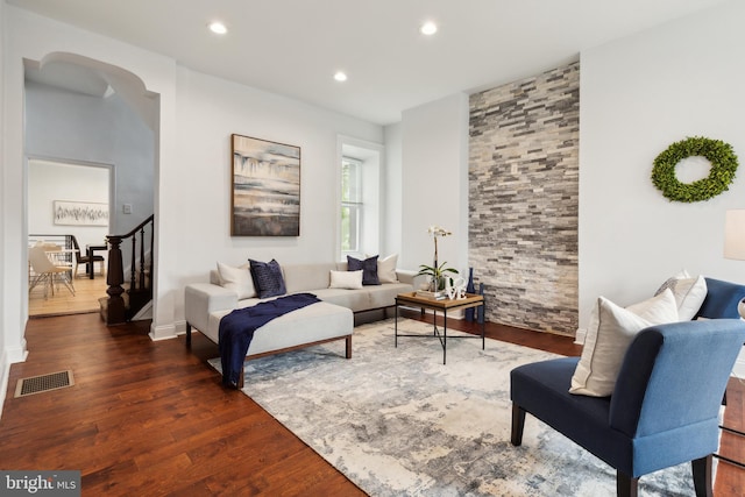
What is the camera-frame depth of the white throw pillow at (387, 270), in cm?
519.5
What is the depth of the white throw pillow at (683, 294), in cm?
214.6
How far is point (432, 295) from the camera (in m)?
3.663
